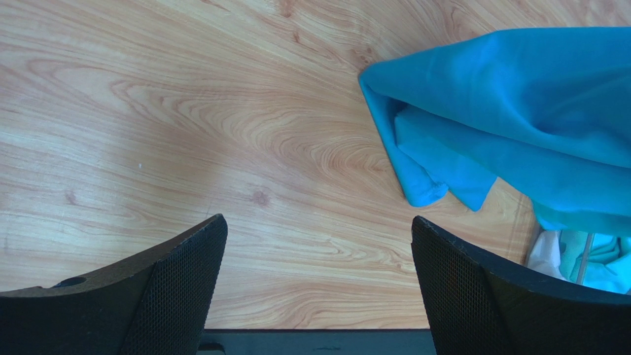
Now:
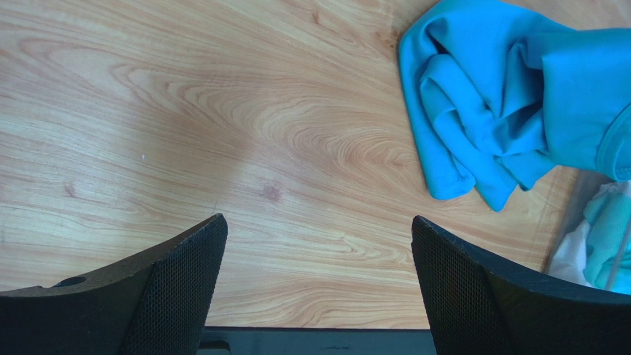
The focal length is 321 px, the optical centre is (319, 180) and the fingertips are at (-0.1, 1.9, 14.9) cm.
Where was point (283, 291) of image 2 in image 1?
[274, 293]
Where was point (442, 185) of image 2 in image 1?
[418, 193]
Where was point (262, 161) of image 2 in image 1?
[250, 168]
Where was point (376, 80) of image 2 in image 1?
[354, 92]
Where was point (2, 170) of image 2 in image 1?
[7, 180]
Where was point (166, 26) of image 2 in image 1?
[161, 46]
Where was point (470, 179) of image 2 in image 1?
[442, 185]
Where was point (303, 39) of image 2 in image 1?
[286, 56]
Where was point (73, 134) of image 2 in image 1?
[74, 146]
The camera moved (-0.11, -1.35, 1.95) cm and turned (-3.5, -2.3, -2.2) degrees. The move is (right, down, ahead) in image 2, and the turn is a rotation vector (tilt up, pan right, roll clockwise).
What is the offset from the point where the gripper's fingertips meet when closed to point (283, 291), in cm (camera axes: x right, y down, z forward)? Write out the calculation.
In image 1: (274, 293)
Lens distortion: small
With the camera's turn undone = (274, 293) rotated by (3.5, 2.3, 2.2) degrees = (284, 269)
Parallax in y = 269 - 291 = -22 px
Pixels from centre = 269 - 180 = 89 px
Depth = (focal length × move down - pixels from centre × move ahead) / parallax = (321 × (-1.35) - 89 × 1.95) / (-22) = (-433.35 - 173.55) / (-22) = -606.9 / (-22) = 27.6 cm
Right of the camera = (x - centre x) × depth / focal length = (283 - 319) × 27.6 / 321 = -3.1 cm
Down from the camera = (y - centre y) × depth / focal length = (291 - 180) × 27.6 / 321 = 9.5 cm
From the fingertips = (right, down, depth) - fingertips = (-3.1, 9.5, 27.6) - (-0.1, 1.9, 14.9) = (-3.0, 7.6, 12.7) cm
Would the fingertips close on that exact spot? no
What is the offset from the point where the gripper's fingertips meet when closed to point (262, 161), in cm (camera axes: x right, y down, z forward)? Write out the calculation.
In image 1: (250, 168)
Lens distortion: small
With the camera's turn undone = (250, 168) rotated by (3.5, 2.3, 2.2) degrees = (264, 146)
Parallax in y = 146 - 161 = -15 px
Pixels from centre = 146 - 180 = -34 px
Depth = (focal length × move down - pixels from centre × move ahead) / parallax = (321 × (-1.35) - (-34) × 1.95) / (-15) = (-433.35 - (-66.3)) / (-15) = -367.05 / (-15) = 24.5 cm
Right of the camera = (x - centre x) × depth / focal length = (262 - 319) × 24.5 / 321 = -4.4 cm
Down from the camera = (y - centre y) × depth / focal length = (161 - 180) × 24.5 / 321 = -1.5 cm
From the fingertips = (right, down, depth) - fingertips = (-4.4, -1.5, 24.5) - (-0.1, 1.9, 14.9) = (-4.3, -3.4, 9.6) cm
Would the fingertips close on that exact spot? no
